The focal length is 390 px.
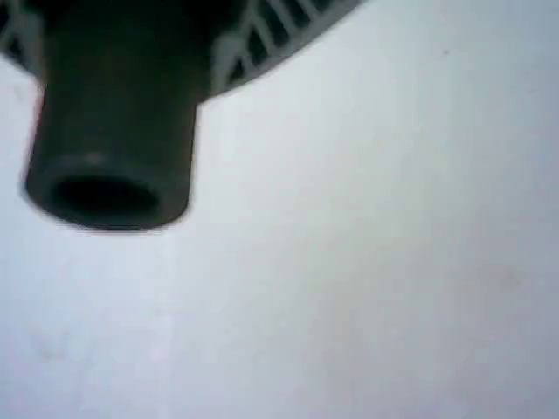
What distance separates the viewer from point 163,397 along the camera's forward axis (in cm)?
26.1

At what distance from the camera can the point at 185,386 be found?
262 millimetres

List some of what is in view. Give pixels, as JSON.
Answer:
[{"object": "sleeve", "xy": [109, 148]}]

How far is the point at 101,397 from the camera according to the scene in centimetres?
26.1

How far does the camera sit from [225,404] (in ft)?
0.854

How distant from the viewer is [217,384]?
0.861 ft

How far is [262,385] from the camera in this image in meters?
0.262

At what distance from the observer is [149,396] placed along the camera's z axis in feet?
0.856
